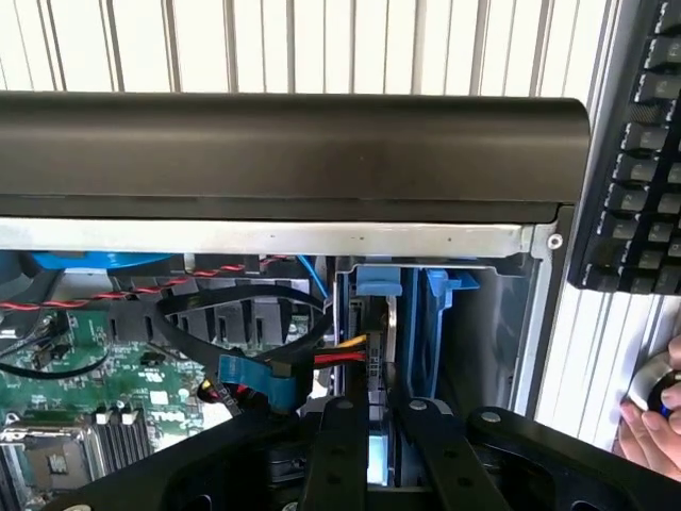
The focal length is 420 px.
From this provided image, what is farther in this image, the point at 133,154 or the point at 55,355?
the point at 55,355

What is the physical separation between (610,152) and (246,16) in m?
0.254

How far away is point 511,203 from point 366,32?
19.3 cm

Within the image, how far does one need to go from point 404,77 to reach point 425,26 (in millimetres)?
33

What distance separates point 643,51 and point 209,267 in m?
0.281

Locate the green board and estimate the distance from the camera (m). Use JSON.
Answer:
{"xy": [105, 367], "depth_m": 0.327}

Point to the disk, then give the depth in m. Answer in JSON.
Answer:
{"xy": [393, 339], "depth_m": 0.167}

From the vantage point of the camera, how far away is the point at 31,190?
129mm

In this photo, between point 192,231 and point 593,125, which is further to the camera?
point 593,125

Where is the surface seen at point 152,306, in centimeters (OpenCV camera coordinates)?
(-10.1, 2.5, 22.4)

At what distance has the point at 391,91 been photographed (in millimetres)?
278

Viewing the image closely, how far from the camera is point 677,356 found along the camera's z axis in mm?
320

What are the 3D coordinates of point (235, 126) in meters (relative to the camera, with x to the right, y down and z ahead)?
(-0.031, -0.040, 0.123)

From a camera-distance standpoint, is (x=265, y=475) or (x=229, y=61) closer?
(x=265, y=475)

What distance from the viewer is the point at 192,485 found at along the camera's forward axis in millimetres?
80

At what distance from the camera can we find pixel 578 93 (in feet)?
0.907

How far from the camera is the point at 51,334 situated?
0.301m

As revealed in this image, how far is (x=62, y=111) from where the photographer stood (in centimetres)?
12.5

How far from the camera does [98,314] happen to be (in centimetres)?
31.3
